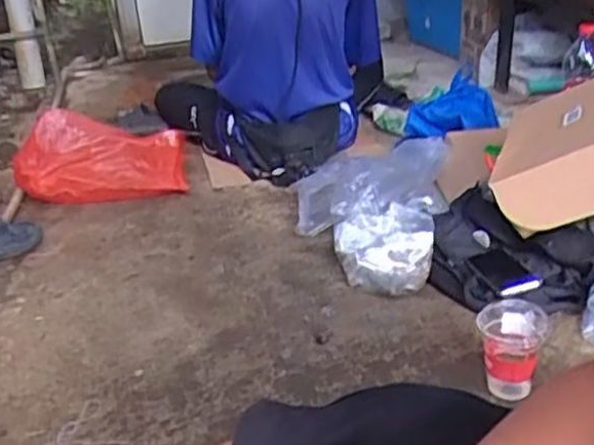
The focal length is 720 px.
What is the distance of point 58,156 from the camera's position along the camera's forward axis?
5.265 feet

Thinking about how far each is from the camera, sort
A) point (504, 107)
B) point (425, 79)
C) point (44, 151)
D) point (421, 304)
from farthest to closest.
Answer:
point (425, 79) > point (504, 107) > point (44, 151) > point (421, 304)

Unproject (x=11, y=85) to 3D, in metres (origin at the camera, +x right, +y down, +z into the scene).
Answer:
(-0.842, -0.404, 2.122)

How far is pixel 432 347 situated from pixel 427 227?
0.31 m

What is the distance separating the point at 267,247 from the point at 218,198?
0.34 meters

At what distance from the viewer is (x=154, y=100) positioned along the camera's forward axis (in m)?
2.33

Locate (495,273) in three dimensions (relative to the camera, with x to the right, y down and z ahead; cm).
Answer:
(35.7, 9.2, 131.0)

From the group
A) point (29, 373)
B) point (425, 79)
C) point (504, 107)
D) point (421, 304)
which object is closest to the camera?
point (29, 373)

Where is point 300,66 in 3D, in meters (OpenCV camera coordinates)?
(0.009, -0.478, 2.210)

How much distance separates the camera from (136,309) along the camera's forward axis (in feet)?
4.26

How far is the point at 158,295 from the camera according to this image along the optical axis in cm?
133.7

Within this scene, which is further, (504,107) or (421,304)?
(504,107)

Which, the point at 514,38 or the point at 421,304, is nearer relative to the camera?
the point at 421,304

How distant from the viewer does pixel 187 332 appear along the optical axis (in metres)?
1.21

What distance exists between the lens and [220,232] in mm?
1582

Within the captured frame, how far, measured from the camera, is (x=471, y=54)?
8.746 ft

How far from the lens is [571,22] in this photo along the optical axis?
239.2cm

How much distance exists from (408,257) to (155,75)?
5.304ft

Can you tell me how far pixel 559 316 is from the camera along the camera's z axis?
1.17m

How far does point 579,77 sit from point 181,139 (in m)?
1.06

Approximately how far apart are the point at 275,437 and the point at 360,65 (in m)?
1.92

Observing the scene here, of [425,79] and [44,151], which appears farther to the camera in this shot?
[425,79]

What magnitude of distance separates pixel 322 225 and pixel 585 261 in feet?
1.84
